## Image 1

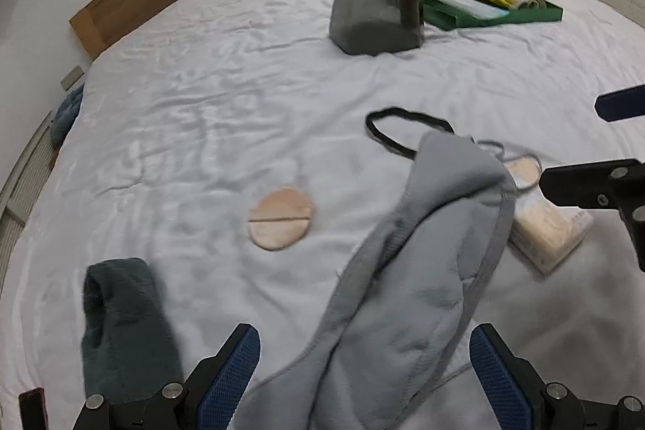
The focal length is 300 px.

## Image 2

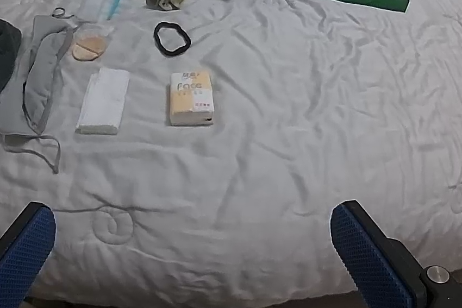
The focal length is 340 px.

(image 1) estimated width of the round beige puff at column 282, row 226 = 55 millimeters.
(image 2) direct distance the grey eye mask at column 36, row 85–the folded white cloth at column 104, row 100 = 120 millimeters.
